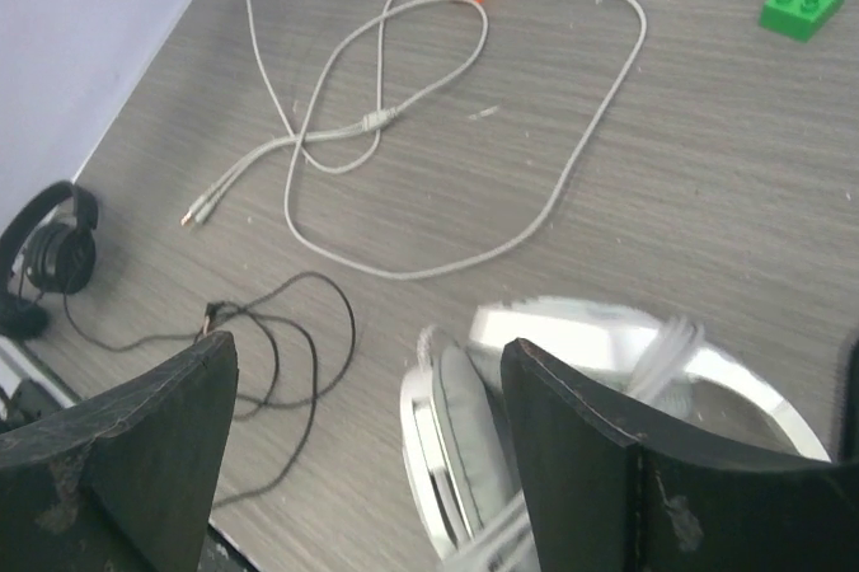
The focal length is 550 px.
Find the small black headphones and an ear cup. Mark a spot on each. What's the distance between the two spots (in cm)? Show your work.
Small black headphones: pixel (61, 248), depth ≈ 50.1 cm
Ear cup: pixel (1, 314), depth ≈ 52.0 cm
Difference in the image plane ≈ 9.3 cm
Depth difference = 52.0 − 50.1 = 1.9 cm
Straight-line distance = √(difference in the image plane² + depth difference²) = √(9.3² + 1.9²) = 9.5 cm
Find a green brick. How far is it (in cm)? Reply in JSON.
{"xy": [806, 0], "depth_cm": 33.9}
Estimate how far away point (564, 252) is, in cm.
36.7
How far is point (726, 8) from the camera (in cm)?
37.7
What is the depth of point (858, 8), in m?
0.34
